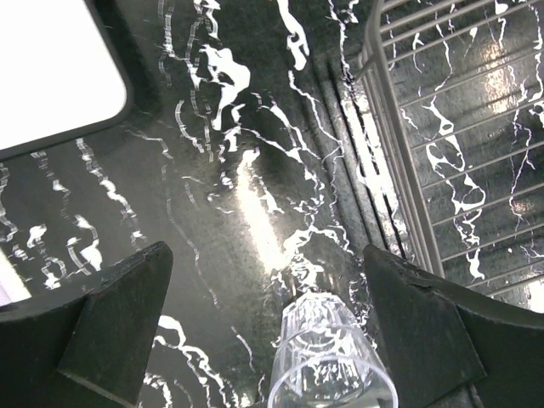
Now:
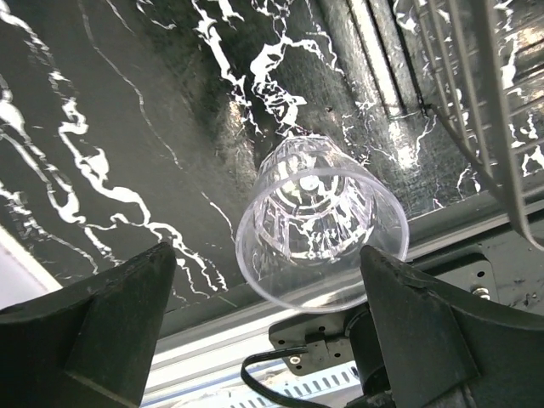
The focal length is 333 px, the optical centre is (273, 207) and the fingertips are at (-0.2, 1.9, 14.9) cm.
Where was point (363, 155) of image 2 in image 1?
[363, 311]
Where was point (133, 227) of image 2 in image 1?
[169, 348]
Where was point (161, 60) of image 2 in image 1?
[218, 231]
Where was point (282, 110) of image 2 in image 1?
[304, 274]
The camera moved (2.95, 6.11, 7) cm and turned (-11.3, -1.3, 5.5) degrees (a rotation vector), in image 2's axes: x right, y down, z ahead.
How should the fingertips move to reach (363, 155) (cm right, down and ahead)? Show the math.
In image 1: (363, 311)
Lens distortion: small
With the camera's turn undone = (363, 311) rotated by (11.3, 1.3, -5.5) degrees = (374, 234)
Parallax in y = 234 − 155 = 79 px
Pixels from centre = 234 − 207 = 27 px
Depth = (focal length × move down − pixels from centre × move ahead) / parallax = (333 × 6.11 − 27 × 7) / 79 = (2034.63 − 189) / 79 = 1845.63 / 79 = 23.4 cm
Right of the camera = (x − centre x) × depth / focal length = (363 − 273) × 23.4 / 333 = 6.3 cm
Down from the camera = (y − centre y) × depth / focal length = (155 − 207) × 23.4 / 333 = -3.7 cm
Offset = (right, down, depth) − fingertips = (6.3, -3.7, 23.4) − (-0.2, 1.9, 14.9) = (6.5, -5.6, 8.5) cm
Between the fingers? no
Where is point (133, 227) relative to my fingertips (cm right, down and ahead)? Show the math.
In image 1: (169, 348)
Lens distortion: small
With the camera's turn undone = (169, 348) rotated by (11.3, 1.3, -5.5) degrees = (193, 283)
Parallax in x = 193 − 133 = 60 px
Pixels from centre = 193 − 273 = -80 px
Depth = (focal length × move right − pixels from centre × move ahead) / parallax = (333 × 2.95 − (-80) × 7) / 60 = (982.35 − (-560)) / 60 = 1542.35 / 60 = 25.7 cm
Right of the camera = (x − centre x) × depth / focal length = (133 − 273) × 25.7 / 333 = -10.8 cm
Down from the camera = (y − centre y) × depth / focal length = (227 − 207) × 25.7 / 333 = 1.5 cm
Offset = (right, down, depth) − fingertips = (-10.8, 1.5, 25.7) − (-0.2, 1.9, 14.9) = (-10.6, -0.4, 10.8) cm
Between the fingers? no
